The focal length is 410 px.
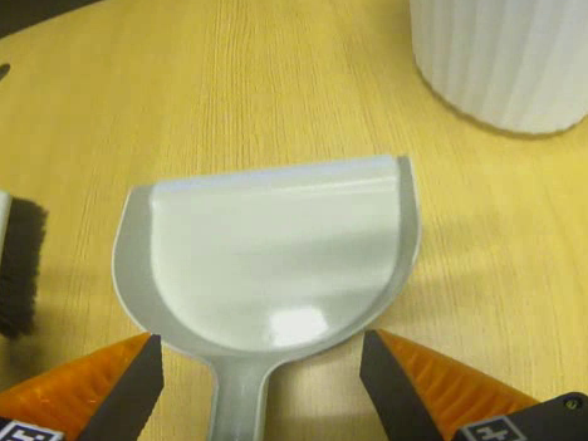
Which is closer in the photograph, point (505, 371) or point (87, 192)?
point (505, 371)

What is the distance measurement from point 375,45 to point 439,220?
21.2 cm

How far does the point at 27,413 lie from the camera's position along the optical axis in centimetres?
8.8

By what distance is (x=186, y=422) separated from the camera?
0.800ft

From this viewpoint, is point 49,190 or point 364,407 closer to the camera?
point 364,407

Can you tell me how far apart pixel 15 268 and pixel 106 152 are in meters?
0.159

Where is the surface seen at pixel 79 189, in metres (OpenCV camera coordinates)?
(-0.201, -0.029, 0.339)

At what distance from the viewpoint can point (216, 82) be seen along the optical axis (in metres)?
0.365

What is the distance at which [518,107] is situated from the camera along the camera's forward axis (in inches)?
10.02

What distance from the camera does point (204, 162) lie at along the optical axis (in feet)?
1.075

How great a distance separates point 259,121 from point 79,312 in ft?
0.789

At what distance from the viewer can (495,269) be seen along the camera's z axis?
0.259 m

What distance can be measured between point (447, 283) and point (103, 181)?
0.304 metres

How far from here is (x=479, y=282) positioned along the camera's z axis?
0.845ft

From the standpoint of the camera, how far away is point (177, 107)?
14.14 inches

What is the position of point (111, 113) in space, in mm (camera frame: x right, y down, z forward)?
(-191, -122, 373)

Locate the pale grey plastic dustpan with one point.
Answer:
(272, 253)

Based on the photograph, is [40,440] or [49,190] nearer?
[40,440]
